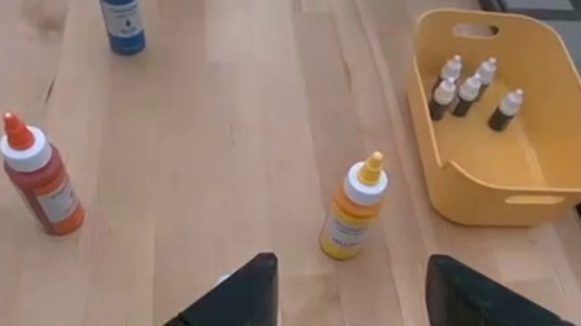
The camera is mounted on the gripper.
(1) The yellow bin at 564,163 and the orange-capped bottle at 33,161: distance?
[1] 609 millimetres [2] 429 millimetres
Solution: 2
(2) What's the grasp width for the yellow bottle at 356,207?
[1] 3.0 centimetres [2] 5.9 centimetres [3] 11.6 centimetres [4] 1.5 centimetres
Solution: 1
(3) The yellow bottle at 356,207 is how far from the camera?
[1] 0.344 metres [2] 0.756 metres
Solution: 1
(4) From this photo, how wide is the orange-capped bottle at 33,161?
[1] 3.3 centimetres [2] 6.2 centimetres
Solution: 1
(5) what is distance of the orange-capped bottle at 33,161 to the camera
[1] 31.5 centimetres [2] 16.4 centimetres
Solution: 1
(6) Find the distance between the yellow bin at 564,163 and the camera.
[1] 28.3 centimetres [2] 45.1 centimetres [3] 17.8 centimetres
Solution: 2
